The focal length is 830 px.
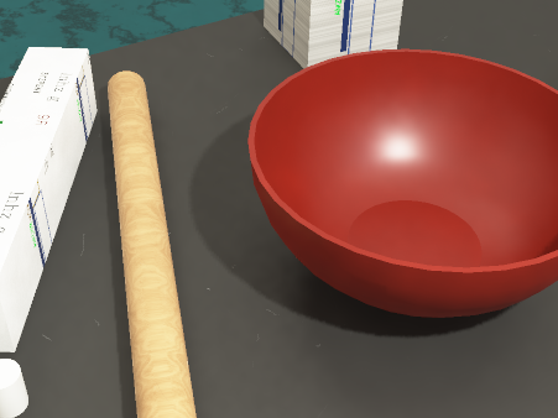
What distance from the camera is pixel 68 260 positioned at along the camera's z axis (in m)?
0.454

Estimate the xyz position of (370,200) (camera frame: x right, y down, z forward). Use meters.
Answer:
(0.054, -0.005, 0.490)

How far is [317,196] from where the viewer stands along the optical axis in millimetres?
477

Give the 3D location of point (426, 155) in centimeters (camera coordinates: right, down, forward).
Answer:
(8.9, -3.3, 50.3)

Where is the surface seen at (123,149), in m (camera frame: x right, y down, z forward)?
(-0.092, -0.035, 0.492)

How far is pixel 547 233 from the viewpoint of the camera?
1.461 feet

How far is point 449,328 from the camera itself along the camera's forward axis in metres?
0.423

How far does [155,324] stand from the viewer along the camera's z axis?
38.7 centimetres

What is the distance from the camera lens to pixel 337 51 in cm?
60.5

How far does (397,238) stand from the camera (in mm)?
467

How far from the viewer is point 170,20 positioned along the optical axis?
2.353m

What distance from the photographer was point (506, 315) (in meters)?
0.430
